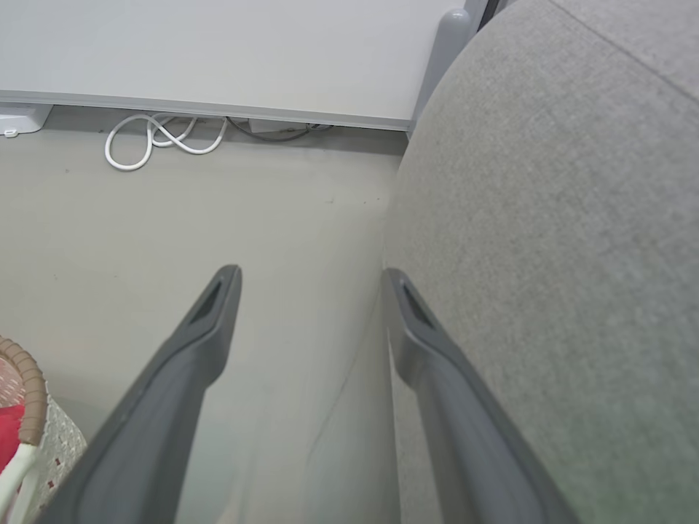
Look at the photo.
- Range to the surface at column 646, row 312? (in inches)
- Estimated at 3.7 inches.
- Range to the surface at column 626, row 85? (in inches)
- Estimated at 5.0 inches.
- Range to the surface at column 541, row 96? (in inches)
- Estimated at 6.1 inches.
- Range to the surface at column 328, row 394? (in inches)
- Estimated at 14.7 inches.
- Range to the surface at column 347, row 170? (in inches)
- Estimated at 24.3 inches.
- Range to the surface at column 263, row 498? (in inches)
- Estimated at 12.1 inches.
